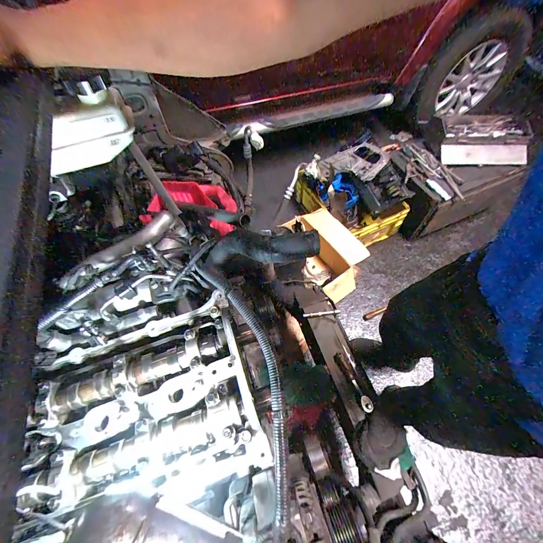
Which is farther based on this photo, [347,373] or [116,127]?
[347,373]

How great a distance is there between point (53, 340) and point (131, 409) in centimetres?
16.7

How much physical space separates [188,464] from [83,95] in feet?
1.58

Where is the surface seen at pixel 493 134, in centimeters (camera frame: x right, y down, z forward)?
(126.3, -78.0, 156.0)

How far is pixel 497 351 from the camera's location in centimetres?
76.9

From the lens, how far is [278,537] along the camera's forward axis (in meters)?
0.26

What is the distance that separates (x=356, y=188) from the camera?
1.60 metres

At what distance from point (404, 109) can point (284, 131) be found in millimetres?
1104

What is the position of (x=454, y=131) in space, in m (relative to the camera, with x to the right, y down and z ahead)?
(1.061, -0.812, 1.589)

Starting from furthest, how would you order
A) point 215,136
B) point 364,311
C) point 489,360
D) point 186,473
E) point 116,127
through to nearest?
point 364,311 > point 215,136 > point 489,360 > point 116,127 > point 186,473

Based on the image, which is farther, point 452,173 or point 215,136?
point 452,173

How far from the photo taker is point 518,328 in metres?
0.74

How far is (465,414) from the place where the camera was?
745 millimetres

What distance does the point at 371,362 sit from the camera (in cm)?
128.9

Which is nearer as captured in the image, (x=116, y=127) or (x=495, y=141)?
(x=116, y=127)

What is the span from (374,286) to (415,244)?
441 millimetres

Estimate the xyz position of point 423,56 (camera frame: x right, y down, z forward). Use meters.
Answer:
(1.082, -1.529, 1.947)

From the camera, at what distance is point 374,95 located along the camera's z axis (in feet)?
6.56

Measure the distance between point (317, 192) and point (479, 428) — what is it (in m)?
1.32

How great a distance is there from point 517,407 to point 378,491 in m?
0.42

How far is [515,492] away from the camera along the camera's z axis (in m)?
1.04

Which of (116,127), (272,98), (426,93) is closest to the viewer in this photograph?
(116,127)

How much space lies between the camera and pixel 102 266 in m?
0.47
